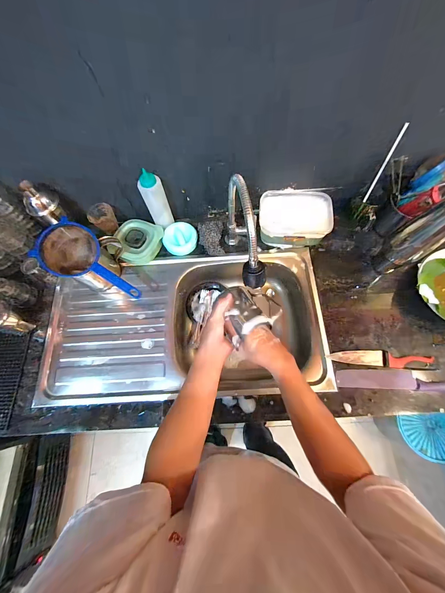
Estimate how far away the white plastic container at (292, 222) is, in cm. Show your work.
Edges: (258, 218), (334, 218)
True size ≈ 21.9 cm
Apparent size = 334 - 258 = 76 px
Focal length ≈ 240 px
Depth = focal length × true size / apparent size = 240 × 21.9 / 76 = 69.2 cm
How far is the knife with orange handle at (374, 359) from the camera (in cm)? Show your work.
Edges: (328, 355), (434, 362)
True size ≈ 26.5 cm
Apparent size = √((434 - 328)² + (362 - 355)²) = 106 px
Depth = focal length × true size / apparent size = 240 × 26.5 / 106 = 60.0 cm
